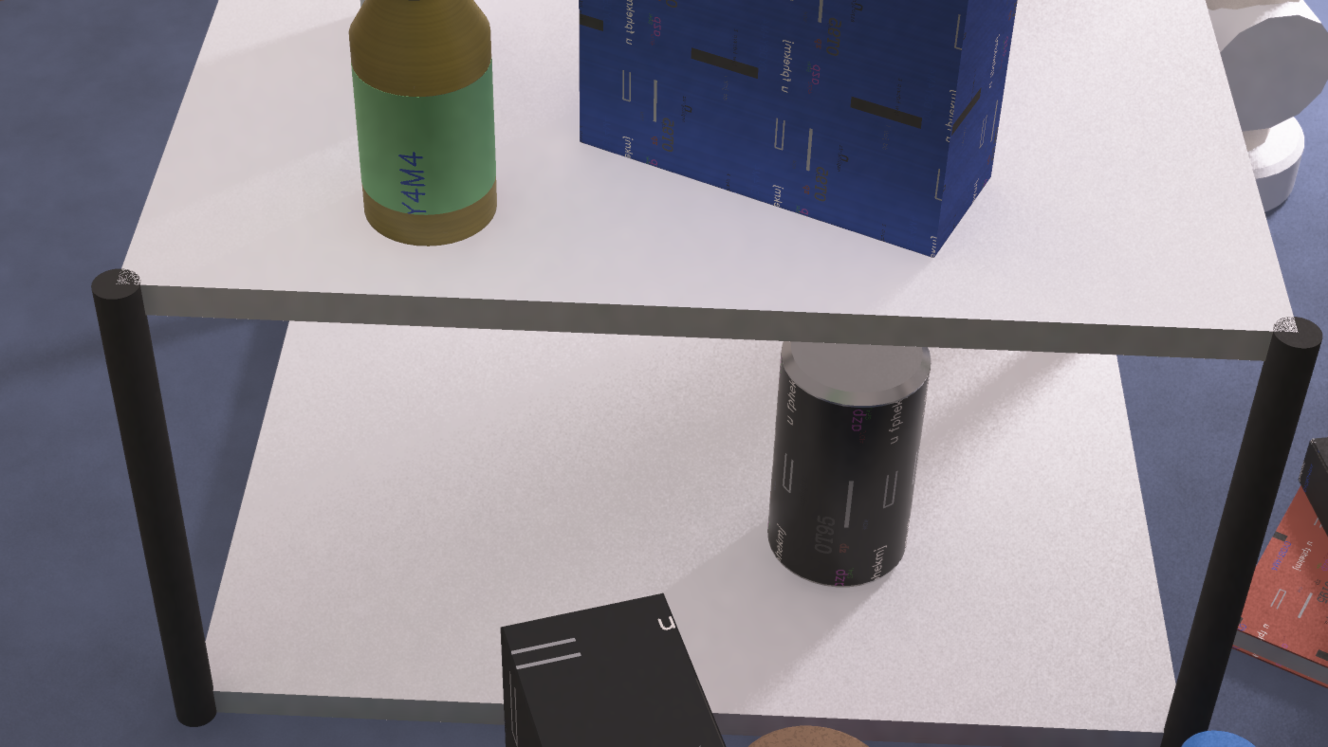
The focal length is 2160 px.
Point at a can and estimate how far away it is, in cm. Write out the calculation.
Position in the image: (845, 458)
Opposite edges: (773, 458), (915, 469)
Size in pixels = √((915 - 773)² + (469 - 458)²) = 142 px
Physical size ≈ 6.4 cm
Distance from the camera = focal length × physical size / size in pixels = 2160 × 6.4 / 142 = 97.4 cm
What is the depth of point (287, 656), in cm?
97.2
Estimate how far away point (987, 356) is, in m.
1.14
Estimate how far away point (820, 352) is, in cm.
94.9
